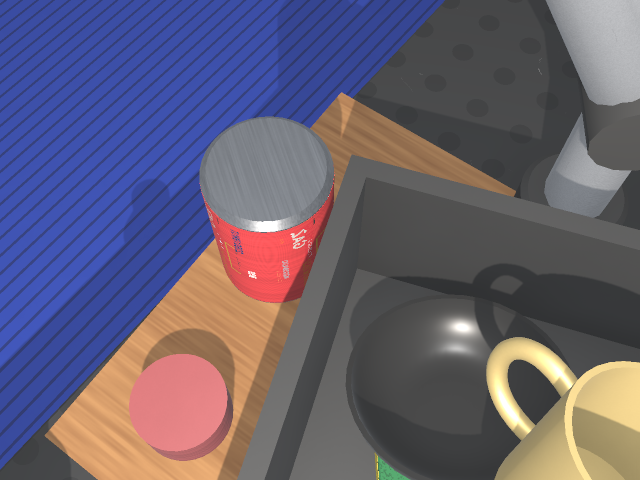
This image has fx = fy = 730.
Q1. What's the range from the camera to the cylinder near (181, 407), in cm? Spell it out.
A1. forty-two centimetres

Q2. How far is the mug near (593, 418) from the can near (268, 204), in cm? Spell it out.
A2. nineteen centimetres

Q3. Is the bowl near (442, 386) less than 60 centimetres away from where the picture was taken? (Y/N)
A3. Y

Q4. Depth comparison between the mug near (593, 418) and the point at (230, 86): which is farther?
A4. the point at (230, 86)

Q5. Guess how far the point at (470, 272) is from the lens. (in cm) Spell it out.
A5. forty-four centimetres

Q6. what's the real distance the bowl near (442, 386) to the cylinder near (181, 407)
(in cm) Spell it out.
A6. fifteen centimetres

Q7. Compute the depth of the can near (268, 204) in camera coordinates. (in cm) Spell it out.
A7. thirty-nine centimetres

